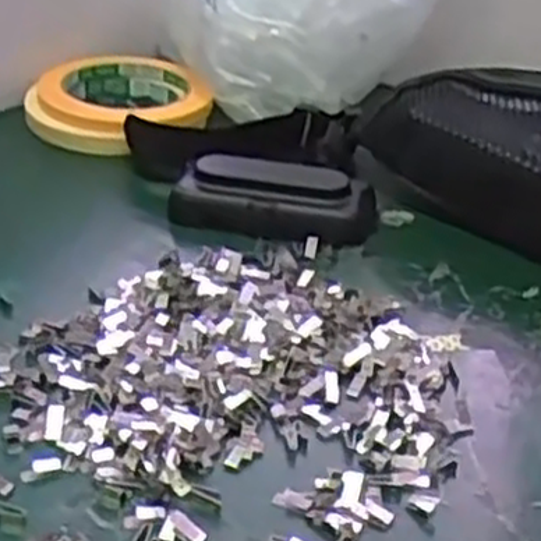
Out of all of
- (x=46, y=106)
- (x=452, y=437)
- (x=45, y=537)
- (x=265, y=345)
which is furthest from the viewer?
(x=46, y=106)

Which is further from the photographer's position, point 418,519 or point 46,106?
point 46,106

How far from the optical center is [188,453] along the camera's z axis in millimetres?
385

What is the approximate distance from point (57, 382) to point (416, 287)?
7.04 inches

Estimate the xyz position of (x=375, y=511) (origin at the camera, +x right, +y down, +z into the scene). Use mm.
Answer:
(38, 87, 362)

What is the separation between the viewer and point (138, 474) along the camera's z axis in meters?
0.375

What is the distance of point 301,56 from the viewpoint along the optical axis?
612 mm

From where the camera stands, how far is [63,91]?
63.6cm

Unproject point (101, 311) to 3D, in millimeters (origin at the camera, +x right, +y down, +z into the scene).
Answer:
(-75, 19, 467)

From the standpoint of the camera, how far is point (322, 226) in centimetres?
52.6

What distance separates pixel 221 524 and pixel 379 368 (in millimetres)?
107

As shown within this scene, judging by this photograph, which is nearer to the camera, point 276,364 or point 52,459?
point 52,459

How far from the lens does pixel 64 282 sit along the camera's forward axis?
1.614 ft

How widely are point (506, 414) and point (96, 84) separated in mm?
390

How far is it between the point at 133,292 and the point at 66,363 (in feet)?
0.186

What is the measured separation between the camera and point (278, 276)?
0.496 metres

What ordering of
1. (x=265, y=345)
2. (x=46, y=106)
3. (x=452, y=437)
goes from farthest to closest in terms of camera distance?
(x=46, y=106), (x=265, y=345), (x=452, y=437)

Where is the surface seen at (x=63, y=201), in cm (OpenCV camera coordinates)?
(-11.2, -3.7, 57.4)

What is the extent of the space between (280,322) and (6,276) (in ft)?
0.456

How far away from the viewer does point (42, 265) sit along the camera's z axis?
50.9cm

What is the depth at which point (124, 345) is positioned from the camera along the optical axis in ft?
1.458

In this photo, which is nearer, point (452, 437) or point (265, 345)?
point (452, 437)

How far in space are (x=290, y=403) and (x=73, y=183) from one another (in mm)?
237
